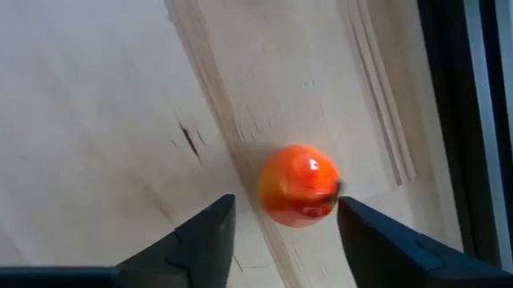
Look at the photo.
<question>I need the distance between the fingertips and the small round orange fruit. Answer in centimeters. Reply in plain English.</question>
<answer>Distance from the fingertips to the small round orange fruit: 1.2 centimetres.</answer>
